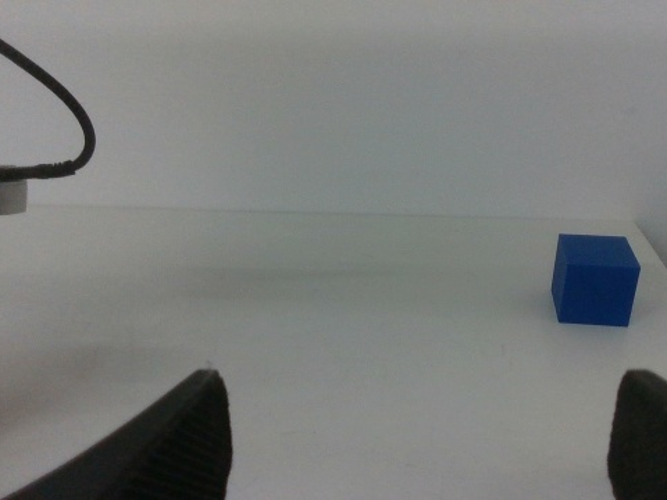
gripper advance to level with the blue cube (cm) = 32
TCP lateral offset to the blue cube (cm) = right: 14
